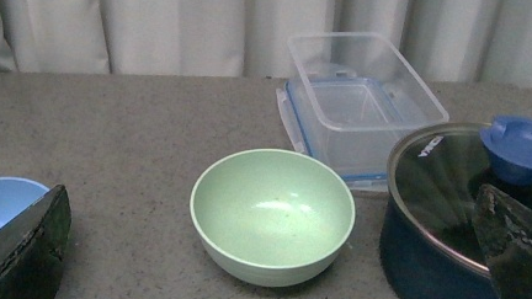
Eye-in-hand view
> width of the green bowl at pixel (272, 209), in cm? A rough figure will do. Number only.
13
